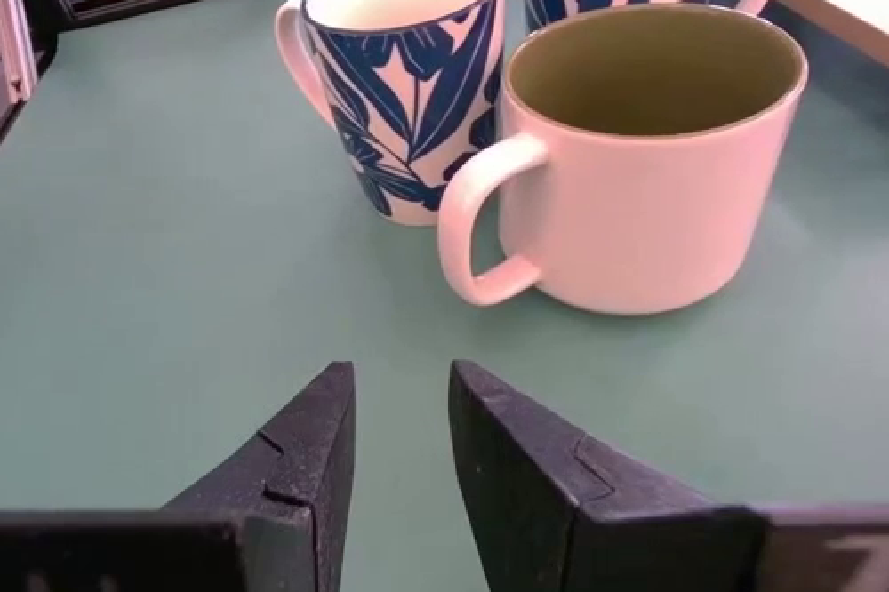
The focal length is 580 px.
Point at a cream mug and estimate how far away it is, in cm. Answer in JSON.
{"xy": [653, 91], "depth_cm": 24.1}
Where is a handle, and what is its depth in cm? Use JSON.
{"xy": [518, 153], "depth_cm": 19.0}
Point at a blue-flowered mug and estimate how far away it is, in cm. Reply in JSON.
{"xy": [388, 40], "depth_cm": 21.6}
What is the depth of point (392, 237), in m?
0.293
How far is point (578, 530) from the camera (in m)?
0.061
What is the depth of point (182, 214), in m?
0.341
